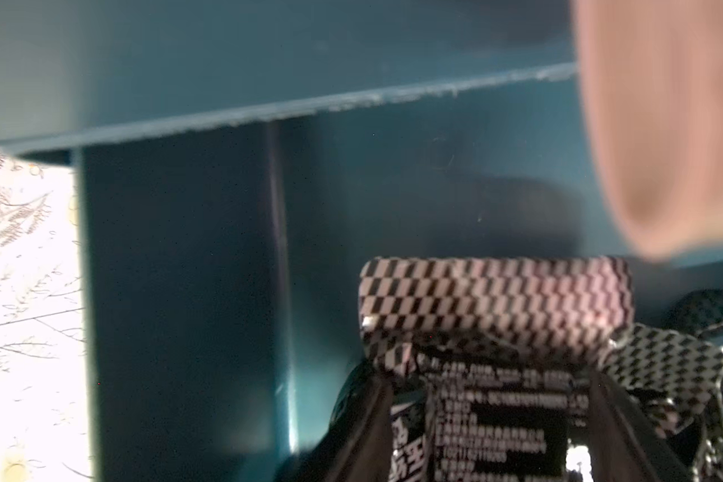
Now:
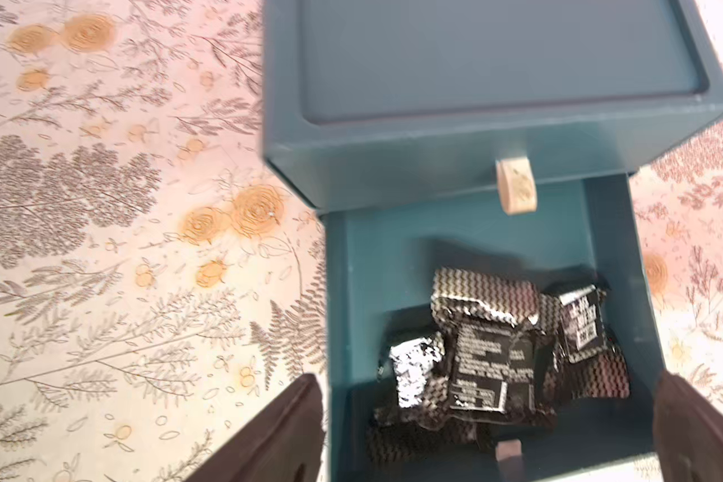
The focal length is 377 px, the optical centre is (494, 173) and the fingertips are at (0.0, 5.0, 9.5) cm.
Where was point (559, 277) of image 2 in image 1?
[703, 281]
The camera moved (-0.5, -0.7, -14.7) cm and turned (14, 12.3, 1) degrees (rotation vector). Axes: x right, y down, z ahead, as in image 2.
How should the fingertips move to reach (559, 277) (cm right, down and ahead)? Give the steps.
Same point in image 1: (703, 281)
Lens distortion: small
Without the rotation = (703, 281) rotated by (-14, -12.3, -1) degrees = (624, 371)
Disparity in y = 371 − 277 = 94 px
Pixels from centre = 371 − 173 = 198 px
Depth = (focal length × move down − pixels from centre × move ahead) / disparity = (377 × (-0.7) − 198 × (-14.7)) / 94 = (-263.9 − (-2910.6)) / 94 = 2646.7 / 94 = 28.2 cm
Right of the camera ≈ 4.8 cm
Down from the camera ≈ 7.3 cm
From the fingertips = (right, down, depth) − fingertips = (4.8, 7.3, 28.2) − (0.0, 5.0, 9.5) = (4.8, 2.3, 18.7) cm
If I closed now, would that point be between the fingertips? no
